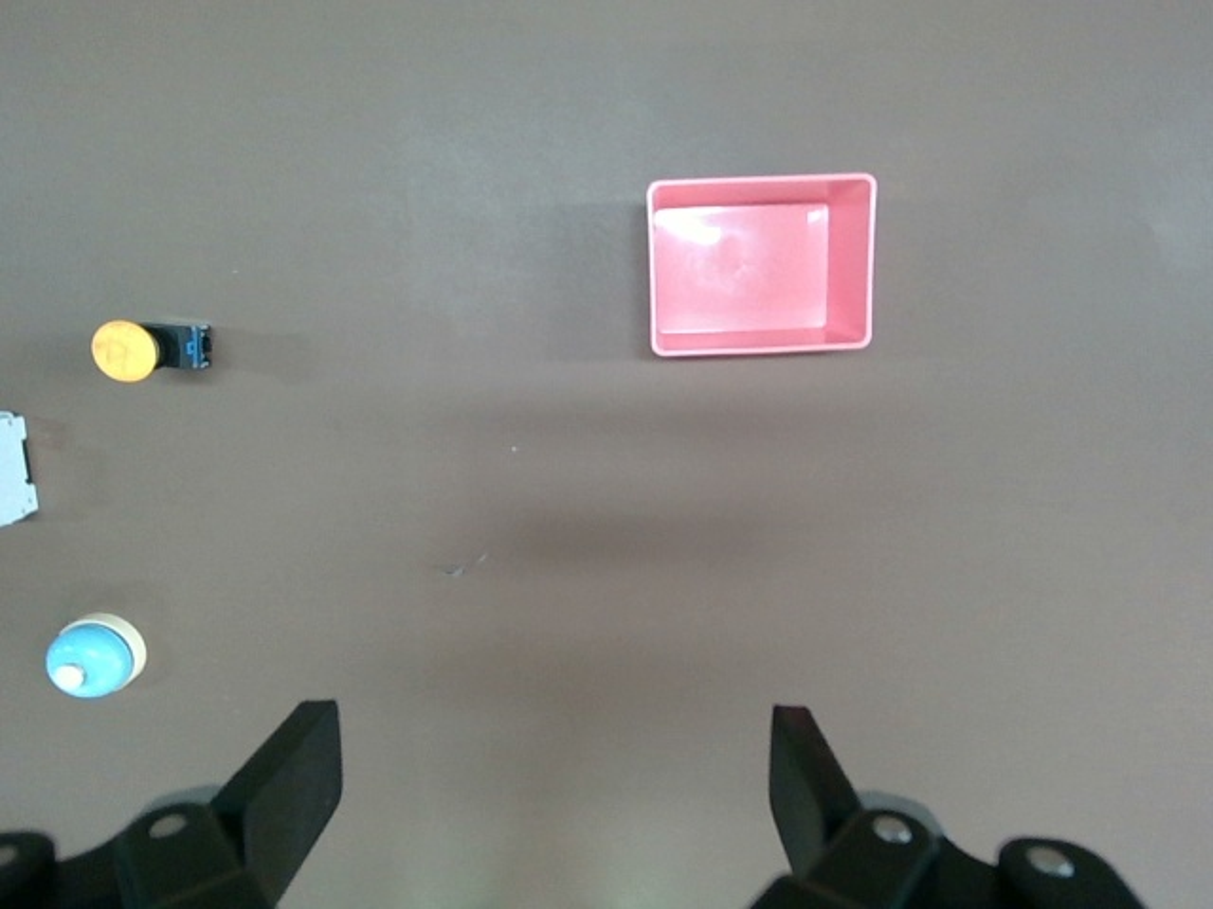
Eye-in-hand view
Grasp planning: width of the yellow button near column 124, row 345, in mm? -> 40
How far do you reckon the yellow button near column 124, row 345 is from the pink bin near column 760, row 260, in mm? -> 429
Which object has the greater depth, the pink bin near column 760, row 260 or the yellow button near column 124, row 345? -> pink bin
